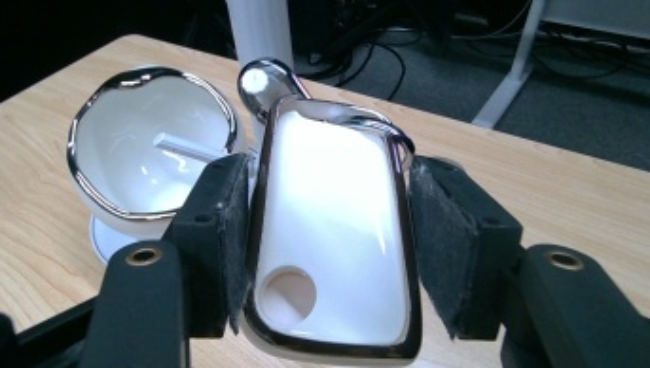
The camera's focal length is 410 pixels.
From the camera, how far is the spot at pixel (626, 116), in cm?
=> 141.6
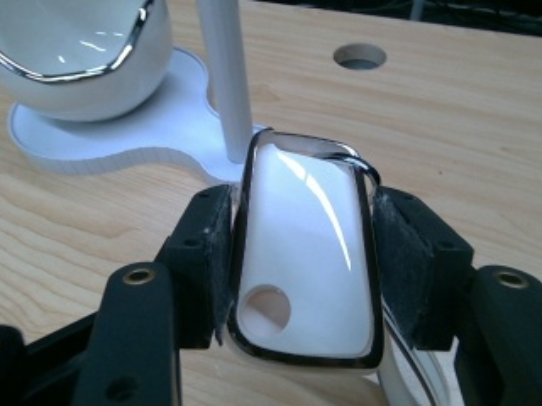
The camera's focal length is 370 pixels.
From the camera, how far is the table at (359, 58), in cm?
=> 37.0
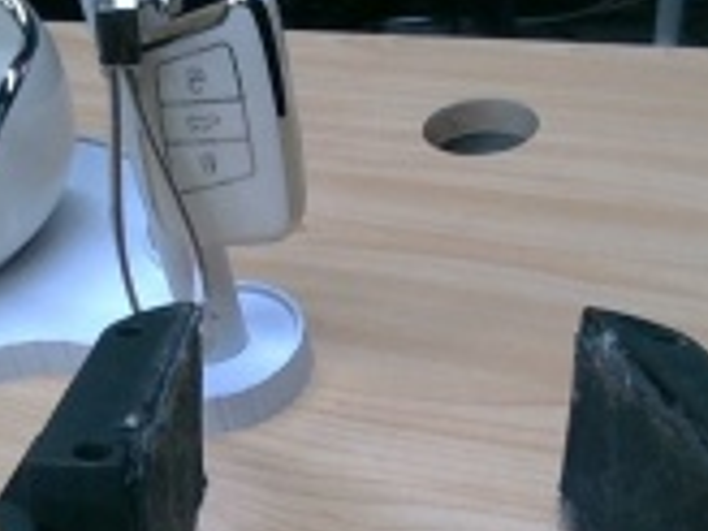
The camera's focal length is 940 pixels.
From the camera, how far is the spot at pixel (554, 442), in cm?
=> 27.0
